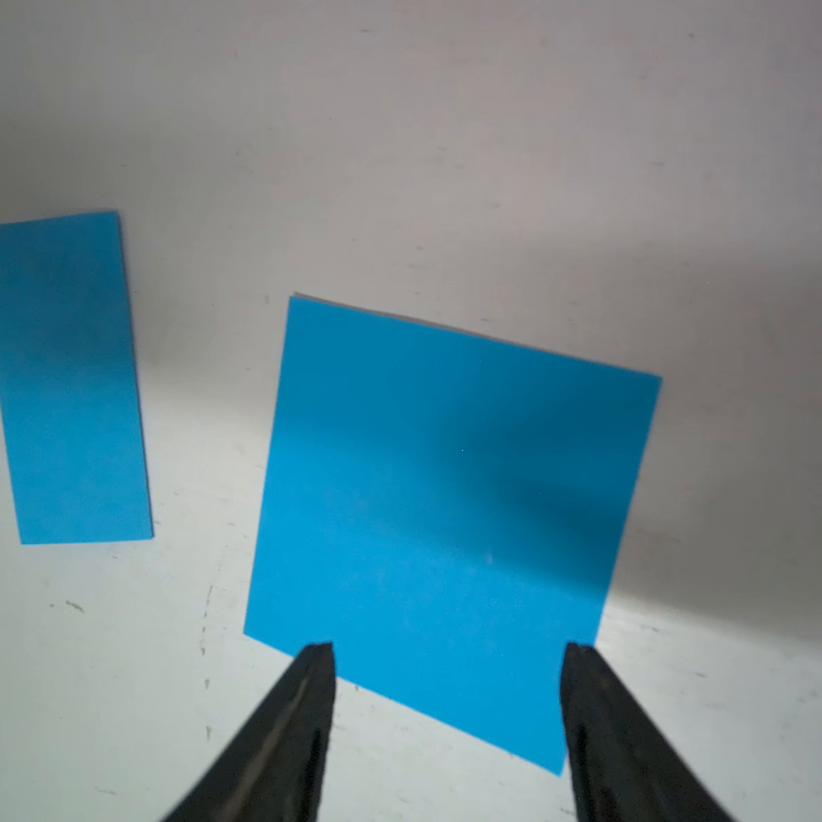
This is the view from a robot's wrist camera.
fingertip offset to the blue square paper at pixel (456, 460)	0.4 cm to the right, then 0.9 cm up, then 6.2 cm forward
